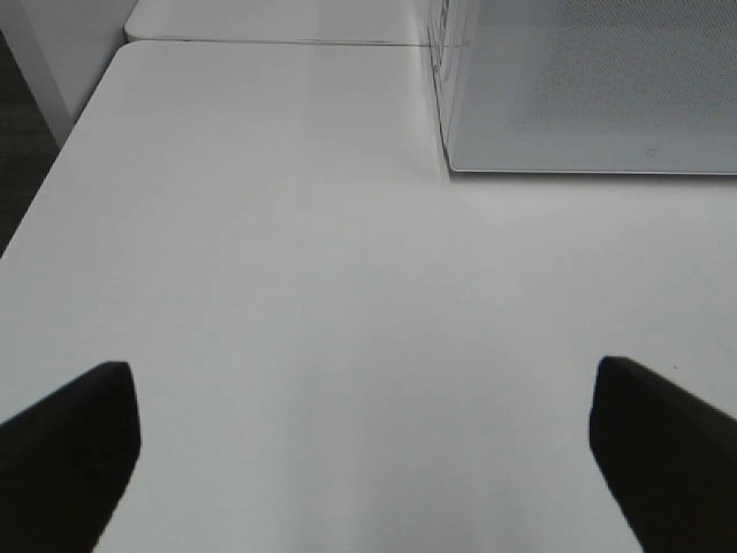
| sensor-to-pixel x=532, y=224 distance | 47 centimeters. |
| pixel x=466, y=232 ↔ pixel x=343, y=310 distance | 13 centimeters. |
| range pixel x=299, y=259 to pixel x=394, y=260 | 7 centimeters. |
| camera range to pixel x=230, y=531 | 31 centimeters. |
